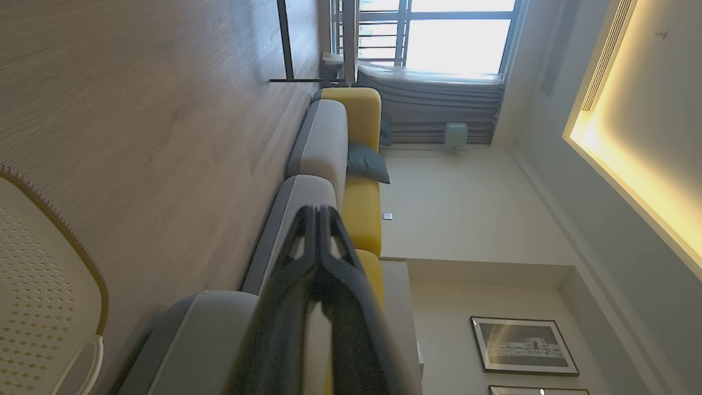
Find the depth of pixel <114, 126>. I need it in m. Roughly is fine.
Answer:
0.64 m
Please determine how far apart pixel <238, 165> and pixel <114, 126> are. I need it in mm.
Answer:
687 mm
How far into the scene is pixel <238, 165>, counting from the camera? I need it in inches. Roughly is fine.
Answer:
52 in
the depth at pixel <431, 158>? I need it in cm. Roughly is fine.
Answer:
390 cm
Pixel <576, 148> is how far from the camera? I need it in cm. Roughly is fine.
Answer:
283 cm
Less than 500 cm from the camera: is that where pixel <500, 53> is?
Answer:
yep
